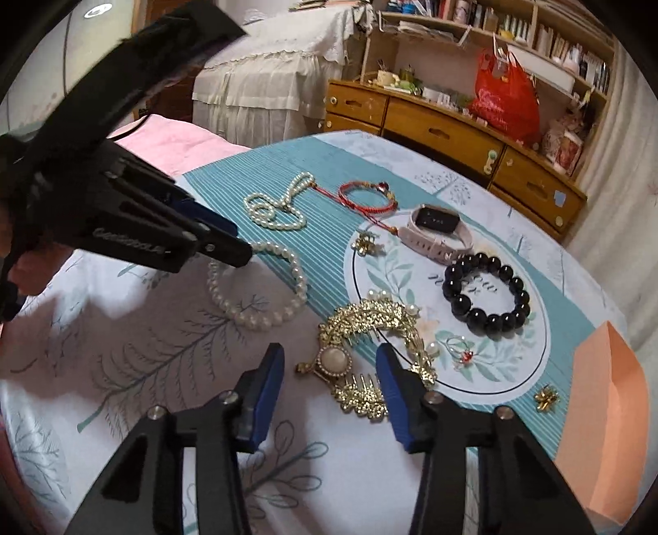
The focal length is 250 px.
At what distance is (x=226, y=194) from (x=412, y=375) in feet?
0.781

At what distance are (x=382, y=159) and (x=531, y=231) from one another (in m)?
0.253

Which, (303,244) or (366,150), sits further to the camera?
(366,150)

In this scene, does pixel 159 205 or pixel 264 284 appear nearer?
pixel 159 205

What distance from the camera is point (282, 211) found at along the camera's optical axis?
22.0 centimetres

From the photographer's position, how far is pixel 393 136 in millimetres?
881

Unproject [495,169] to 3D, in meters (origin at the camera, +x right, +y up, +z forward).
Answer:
(0.575, 0.397, 0.671)

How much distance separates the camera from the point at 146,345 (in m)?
0.120

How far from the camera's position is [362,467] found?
96 mm

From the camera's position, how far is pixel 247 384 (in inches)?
3.31

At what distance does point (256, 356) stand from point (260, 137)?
1.499m

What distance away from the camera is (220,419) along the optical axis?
0.209ft

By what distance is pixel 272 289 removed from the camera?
16.0 centimetres

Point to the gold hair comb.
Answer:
(370, 350)

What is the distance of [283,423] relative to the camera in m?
0.107

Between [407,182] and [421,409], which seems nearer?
[421,409]

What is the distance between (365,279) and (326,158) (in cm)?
22.2

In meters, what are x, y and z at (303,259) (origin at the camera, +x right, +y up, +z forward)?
(-0.019, 0.017, 0.181)
